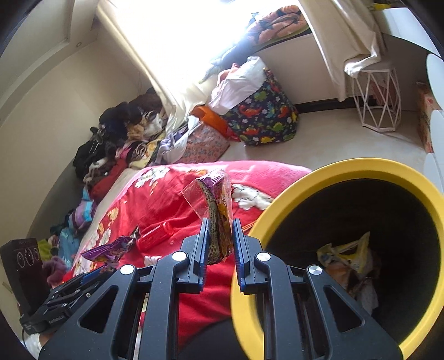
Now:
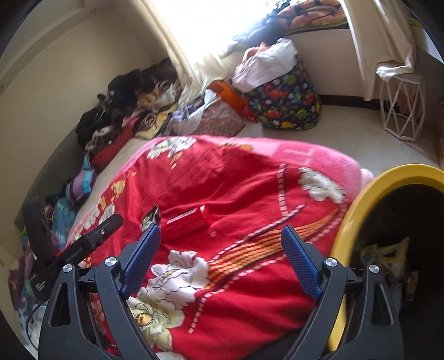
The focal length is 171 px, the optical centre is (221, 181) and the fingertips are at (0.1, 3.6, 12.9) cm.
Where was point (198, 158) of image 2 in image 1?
[167, 185]
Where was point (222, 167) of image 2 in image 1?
[182, 191]
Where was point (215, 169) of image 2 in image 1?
[177, 193]
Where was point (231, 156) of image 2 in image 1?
[189, 181]
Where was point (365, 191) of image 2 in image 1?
[277, 198]
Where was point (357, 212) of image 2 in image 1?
[267, 218]
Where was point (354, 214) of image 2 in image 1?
[262, 220]
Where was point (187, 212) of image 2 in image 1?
[155, 228]
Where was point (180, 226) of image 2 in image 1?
[150, 239]
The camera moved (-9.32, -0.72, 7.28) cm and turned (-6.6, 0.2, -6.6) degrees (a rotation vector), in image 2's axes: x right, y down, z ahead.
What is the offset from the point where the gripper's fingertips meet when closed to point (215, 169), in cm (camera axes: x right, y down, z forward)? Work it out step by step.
Match in image 1: (177, 193)
Lens distortion: small
Without the rotation = (177, 193) rotated by (6.6, -0.2, 6.6) degrees = (176, 168)
Disparity in x = 176 - 215 = -39 px
Pixels from centre = 176 - 221 = -45 px
Depth = (focal length * move right - pixels from centre * move ahead) / disparity = (171 * (-9.32) - (-45) * 7.28) / (-39) = (-1593.72 - (-327.6)) / (-39) = -1266.12 / (-39) = 32.5 cm
Right of the camera = (x - centre x) * depth / focal length = (215 - 221) * 32.5 / 171 = -1.1 cm
Down from the camera = (y - centre y) * depth / focal length = (169 - 181) * 32.5 / 171 = -2.3 cm
Offset = (right, down, depth) - fingertips = (-1.1, -2.3, 32.5) - (0.1, 3.6, 12.9) = (-1.2, -5.9, 19.6) cm
If I closed now, would that point be between the fingertips? no
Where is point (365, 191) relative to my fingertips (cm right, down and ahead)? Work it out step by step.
Match in image 1: (277, 198)
Lens distortion: too large to triangulate
Depth: about 14.5 cm
Right of the camera: about 16.8 cm
Down from the camera: about 1.2 cm
Offset = (right, down, depth) - fingertips = (16.8, 1.2, 14.5) - (0.1, 3.6, 12.9) = (16.7, -2.4, 1.6) cm
If I closed now, would that point be between the fingertips? no
